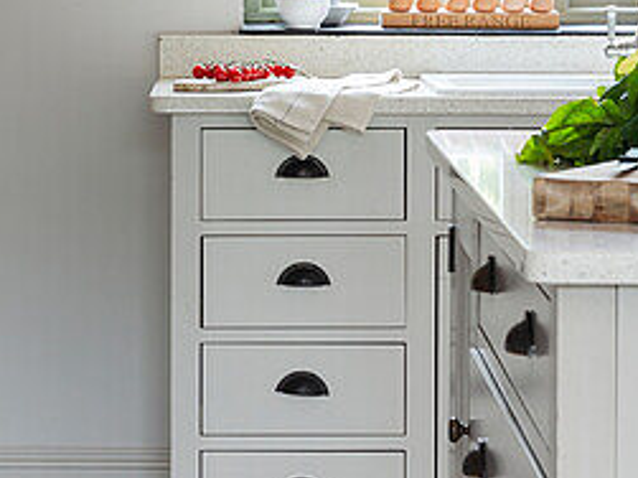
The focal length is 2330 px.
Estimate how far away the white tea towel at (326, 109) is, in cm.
432.8
